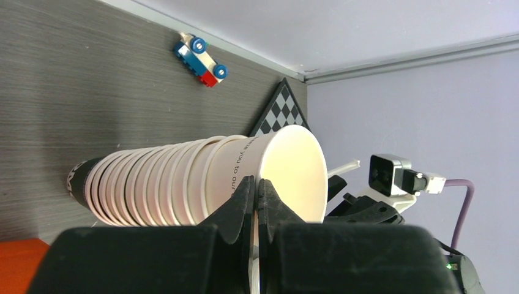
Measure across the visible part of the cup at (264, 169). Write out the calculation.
Physical size: about 8.7 cm
Endpoints: (209, 165), (326, 175)
Size in pixels = sqrt((326 - 209)^2 + (175 - 165)^2) = 117 px
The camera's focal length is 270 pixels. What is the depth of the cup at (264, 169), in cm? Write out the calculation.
Distance from the camera = focal length * physical size / size in pixels = 270 * 8.7 / 117 = 20.1 cm
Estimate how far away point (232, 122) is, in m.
0.61
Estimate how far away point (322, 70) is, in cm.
86.0
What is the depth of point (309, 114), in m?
0.94
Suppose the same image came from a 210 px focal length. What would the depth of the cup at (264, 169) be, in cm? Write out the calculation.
Distance from the camera = focal length * physical size / size in pixels = 210 * 8.7 / 117 = 15.6 cm
